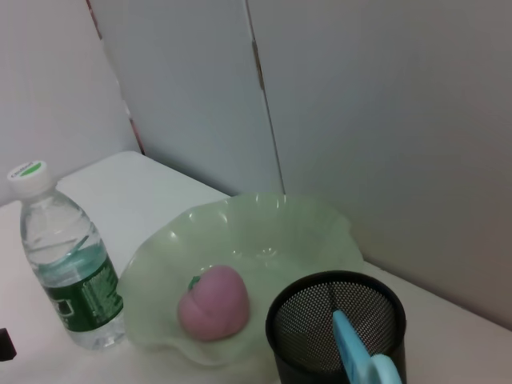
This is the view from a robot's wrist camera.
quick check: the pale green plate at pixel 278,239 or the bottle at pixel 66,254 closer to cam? bottle
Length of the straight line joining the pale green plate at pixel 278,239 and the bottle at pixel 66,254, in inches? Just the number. 8.2
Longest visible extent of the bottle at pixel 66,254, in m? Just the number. 0.180
